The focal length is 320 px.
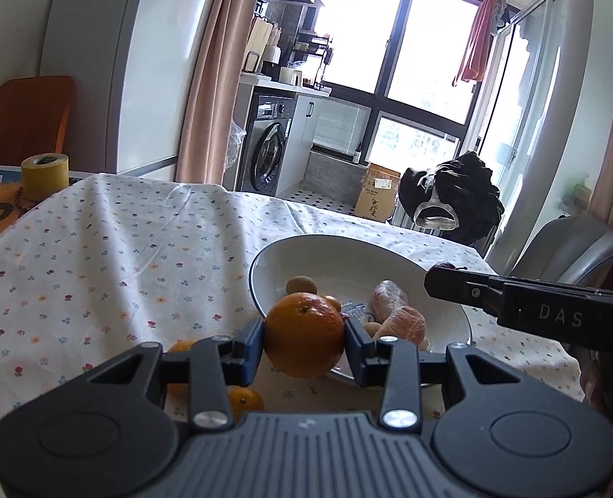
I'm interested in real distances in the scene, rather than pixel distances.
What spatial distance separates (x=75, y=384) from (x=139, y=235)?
11.98 inches

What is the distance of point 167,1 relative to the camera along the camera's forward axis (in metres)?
0.692

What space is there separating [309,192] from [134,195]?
2.491 m

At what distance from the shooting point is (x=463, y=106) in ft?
7.551

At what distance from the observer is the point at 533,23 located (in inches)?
49.76

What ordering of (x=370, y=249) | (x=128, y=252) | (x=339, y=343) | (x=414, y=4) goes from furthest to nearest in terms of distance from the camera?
(x=414, y=4) > (x=370, y=249) > (x=128, y=252) > (x=339, y=343)

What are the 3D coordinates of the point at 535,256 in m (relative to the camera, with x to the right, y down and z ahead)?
(0.909, 0.032, 1.049)

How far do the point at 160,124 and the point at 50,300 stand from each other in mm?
925

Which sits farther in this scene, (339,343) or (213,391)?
(339,343)

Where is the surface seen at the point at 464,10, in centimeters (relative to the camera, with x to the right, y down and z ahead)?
(134.3, -201.8, 192.0)

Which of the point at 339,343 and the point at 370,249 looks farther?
the point at 370,249

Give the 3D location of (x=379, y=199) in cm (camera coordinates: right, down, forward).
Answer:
(56.8, -38.4, 244.7)

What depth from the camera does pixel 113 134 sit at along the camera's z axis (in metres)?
0.779

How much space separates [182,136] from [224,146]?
0.216 metres

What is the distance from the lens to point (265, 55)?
1.836m

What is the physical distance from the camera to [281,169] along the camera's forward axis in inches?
88.41

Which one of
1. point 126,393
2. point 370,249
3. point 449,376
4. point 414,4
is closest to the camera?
point 126,393

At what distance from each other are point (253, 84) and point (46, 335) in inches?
59.89

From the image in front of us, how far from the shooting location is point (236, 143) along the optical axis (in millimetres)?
1435

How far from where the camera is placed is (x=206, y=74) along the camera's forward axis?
3.343 feet

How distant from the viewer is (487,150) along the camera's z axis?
1.832 m

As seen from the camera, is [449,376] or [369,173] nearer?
[449,376]

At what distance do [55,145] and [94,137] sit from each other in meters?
0.135
